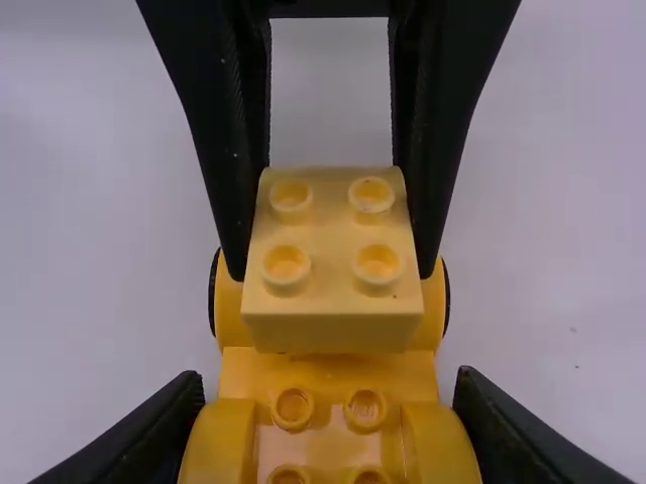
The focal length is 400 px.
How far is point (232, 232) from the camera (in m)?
0.078
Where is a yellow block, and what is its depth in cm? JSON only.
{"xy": [333, 286], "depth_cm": 7.2}
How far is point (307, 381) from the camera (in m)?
0.089
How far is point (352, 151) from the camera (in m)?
0.164
